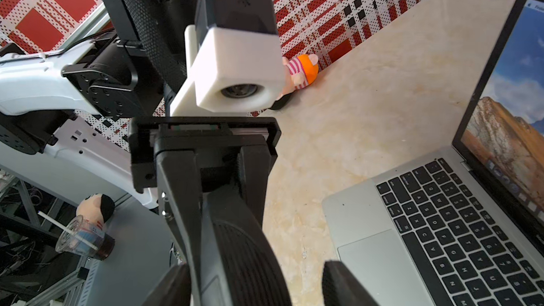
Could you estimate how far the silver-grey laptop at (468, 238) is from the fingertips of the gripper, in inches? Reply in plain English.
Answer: The gap between the jaw tips and the silver-grey laptop at (468, 238) is about 13.0 in.
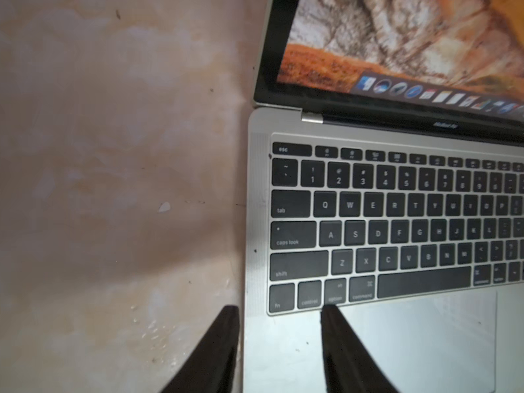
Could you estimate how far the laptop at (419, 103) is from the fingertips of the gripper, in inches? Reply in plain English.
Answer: The gap between the jaw tips and the laptop at (419, 103) is about 5.7 in.
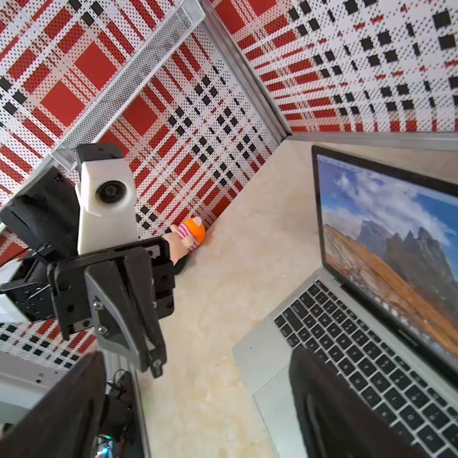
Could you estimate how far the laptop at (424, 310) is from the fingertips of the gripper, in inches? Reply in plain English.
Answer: The gap between the jaw tips and the laptop at (424, 310) is about 11.4 in.
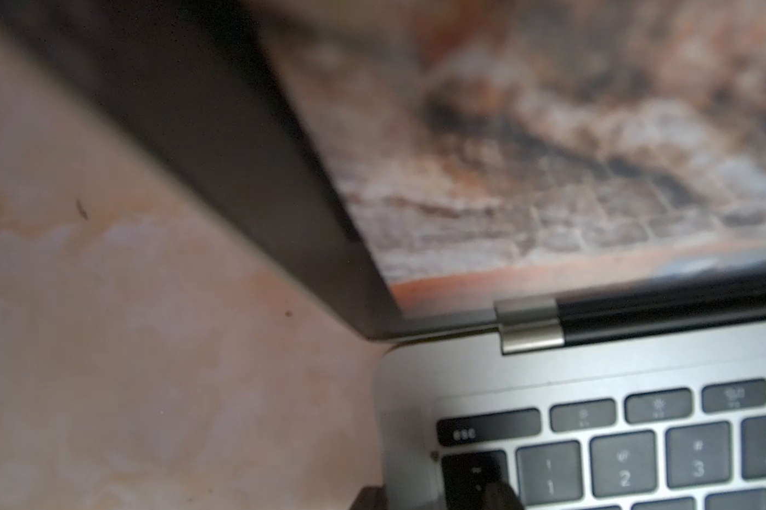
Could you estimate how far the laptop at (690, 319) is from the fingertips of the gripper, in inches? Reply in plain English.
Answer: The gap between the jaw tips and the laptop at (690, 319) is about 3.0 in.
